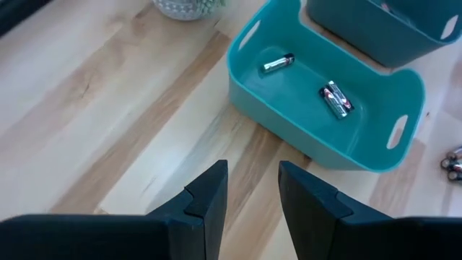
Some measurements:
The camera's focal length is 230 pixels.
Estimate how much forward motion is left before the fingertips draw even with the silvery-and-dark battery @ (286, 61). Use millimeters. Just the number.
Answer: 234
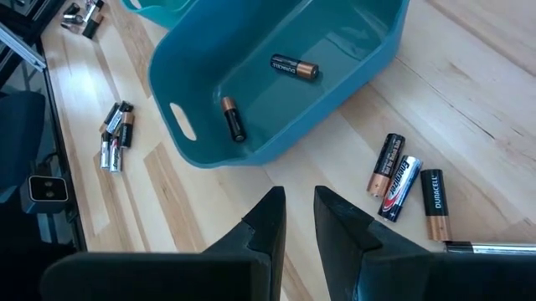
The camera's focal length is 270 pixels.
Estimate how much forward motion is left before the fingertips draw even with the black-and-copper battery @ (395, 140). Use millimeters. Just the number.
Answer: 100
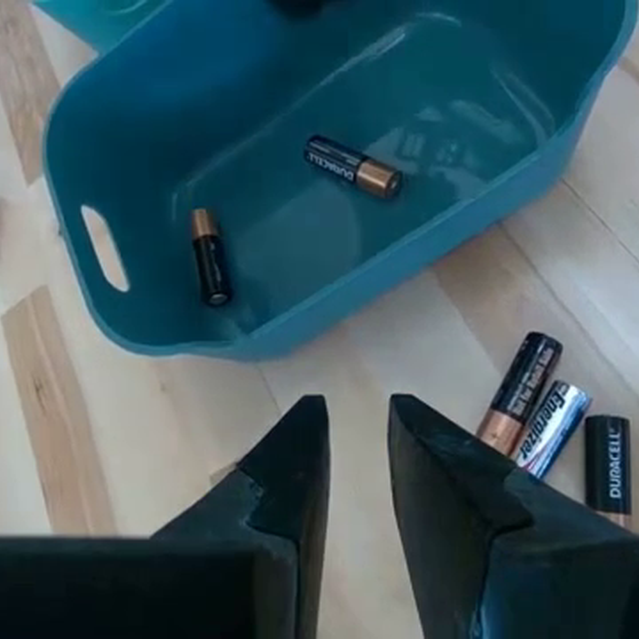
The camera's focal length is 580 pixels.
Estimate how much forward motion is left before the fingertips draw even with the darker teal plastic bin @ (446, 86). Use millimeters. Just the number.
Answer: 195
